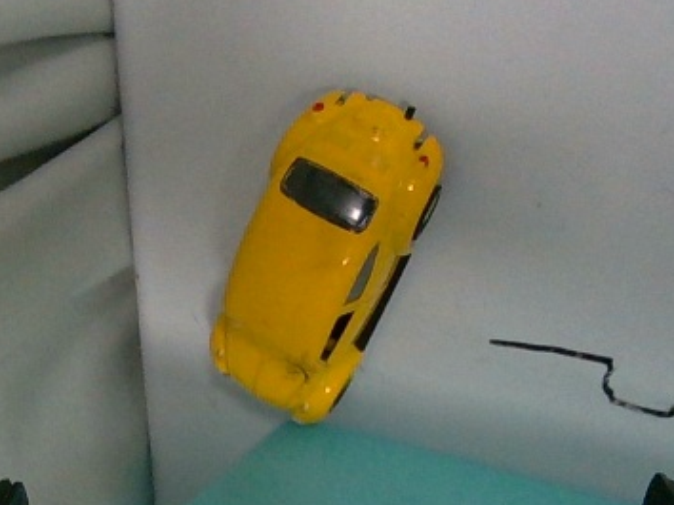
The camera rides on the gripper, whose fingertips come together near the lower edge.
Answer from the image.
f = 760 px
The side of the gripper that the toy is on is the right.
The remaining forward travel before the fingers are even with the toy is 10.9 centimeters.
